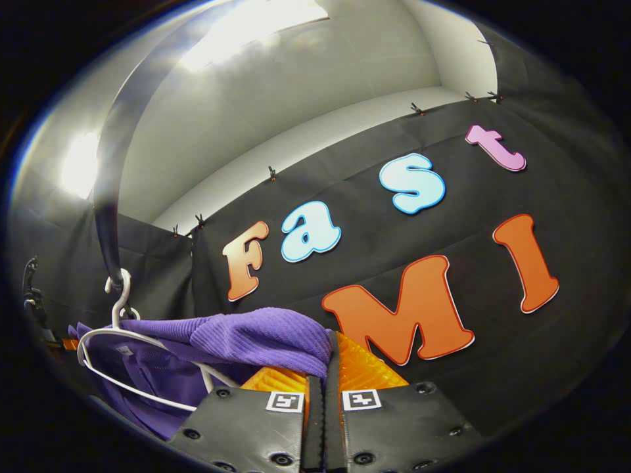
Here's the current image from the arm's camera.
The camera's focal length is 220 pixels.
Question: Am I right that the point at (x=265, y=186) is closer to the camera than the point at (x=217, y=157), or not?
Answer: Yep.

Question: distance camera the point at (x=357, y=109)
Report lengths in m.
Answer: It's 1.734 m away.

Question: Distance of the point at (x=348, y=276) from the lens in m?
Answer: Estimated at 0.646 m.

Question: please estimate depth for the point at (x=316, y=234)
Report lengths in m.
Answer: Its depth is about 0.778 m.

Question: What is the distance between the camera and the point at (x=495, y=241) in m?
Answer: I'd say 0.437 m.

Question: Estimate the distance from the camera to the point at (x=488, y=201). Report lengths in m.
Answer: I'd estimate 0.479 m.

